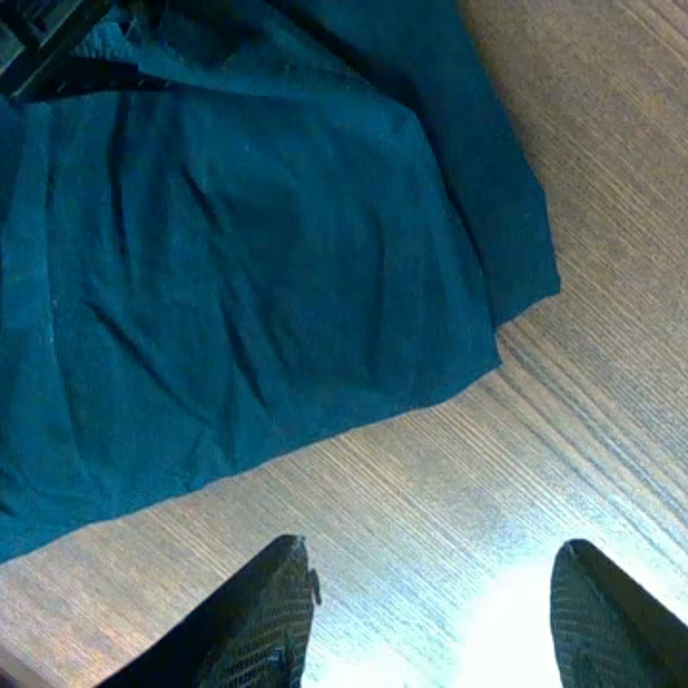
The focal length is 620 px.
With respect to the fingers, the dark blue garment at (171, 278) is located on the left.
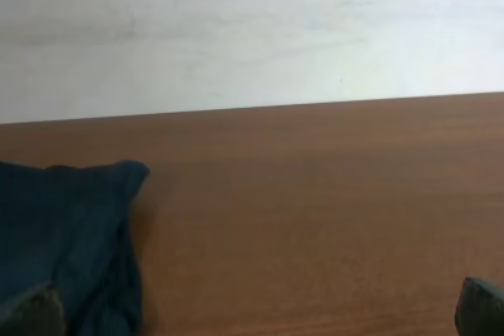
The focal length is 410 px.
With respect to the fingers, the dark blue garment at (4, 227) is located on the left.
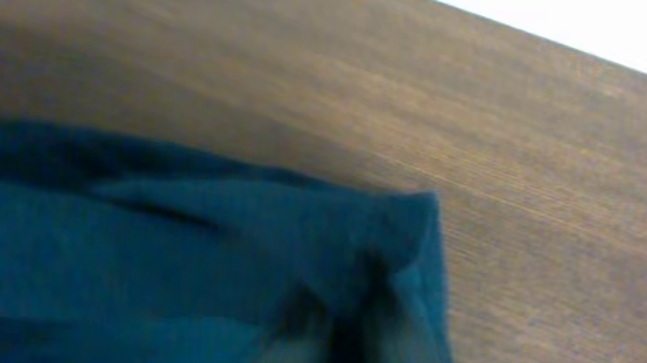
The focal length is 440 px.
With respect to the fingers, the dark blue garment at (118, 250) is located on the left.
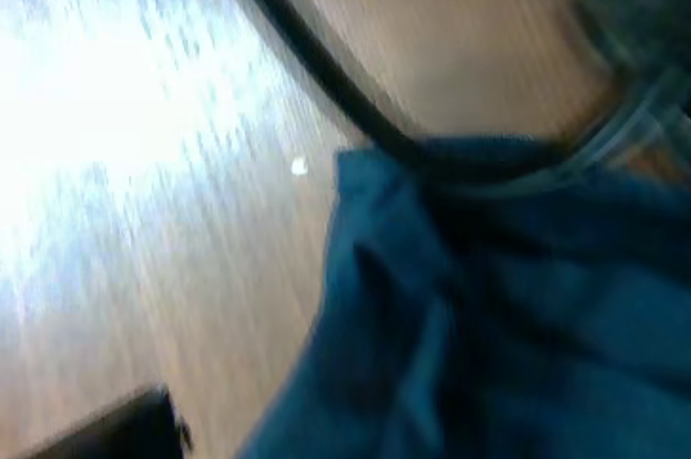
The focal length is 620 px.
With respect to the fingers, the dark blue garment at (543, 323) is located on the right.
